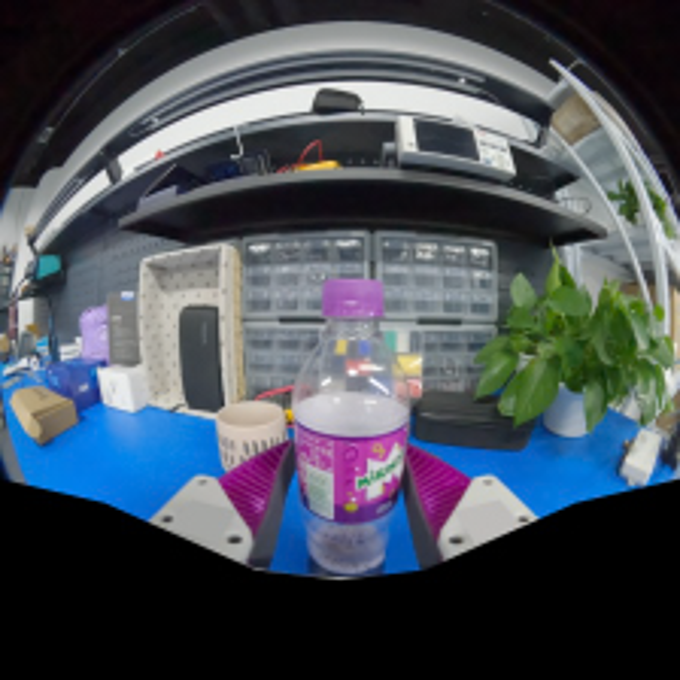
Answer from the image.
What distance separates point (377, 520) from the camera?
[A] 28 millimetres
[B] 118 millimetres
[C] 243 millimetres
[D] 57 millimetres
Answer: [B]
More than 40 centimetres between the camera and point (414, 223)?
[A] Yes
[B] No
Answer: [A]
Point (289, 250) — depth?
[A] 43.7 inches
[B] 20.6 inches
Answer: [B]
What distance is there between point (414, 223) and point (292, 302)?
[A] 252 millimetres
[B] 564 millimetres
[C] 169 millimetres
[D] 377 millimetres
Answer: [D]
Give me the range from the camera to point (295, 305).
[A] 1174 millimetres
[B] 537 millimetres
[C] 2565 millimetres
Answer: [B]
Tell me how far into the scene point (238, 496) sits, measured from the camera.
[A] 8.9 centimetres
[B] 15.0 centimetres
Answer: [A]
